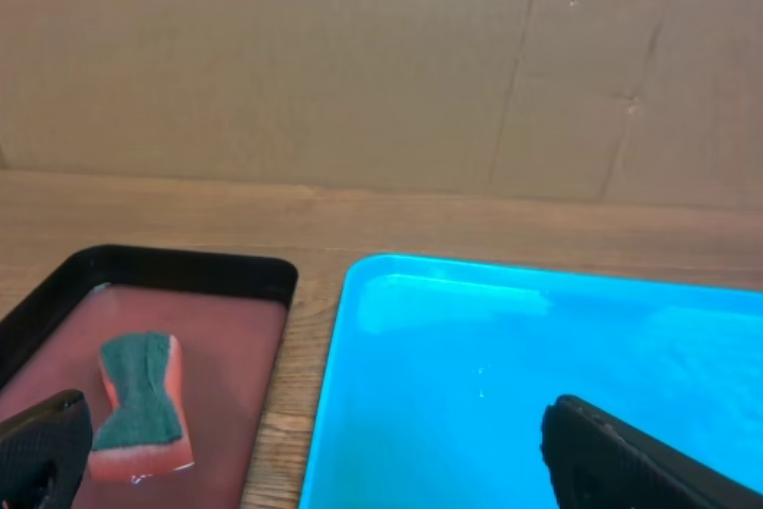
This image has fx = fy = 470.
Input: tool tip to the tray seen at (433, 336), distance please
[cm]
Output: 28.4 centimetres in a straight line.
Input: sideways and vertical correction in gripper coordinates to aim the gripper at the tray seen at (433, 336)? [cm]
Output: The gripper should go 8.8 centimetres to the right and 14.7 centimetres down.
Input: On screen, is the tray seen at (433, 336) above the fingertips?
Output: Yes.
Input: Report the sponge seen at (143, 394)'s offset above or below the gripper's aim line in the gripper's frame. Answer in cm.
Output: The gripper should go 12.3 centimetres down.
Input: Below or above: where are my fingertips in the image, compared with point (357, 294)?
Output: In the image, the fingertips are below point (357, 294).
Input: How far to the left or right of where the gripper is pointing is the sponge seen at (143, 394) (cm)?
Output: About 10.2 centimetres to the left, I think.
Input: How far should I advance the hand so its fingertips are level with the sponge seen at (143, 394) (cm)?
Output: 13.7 centimetres forward.
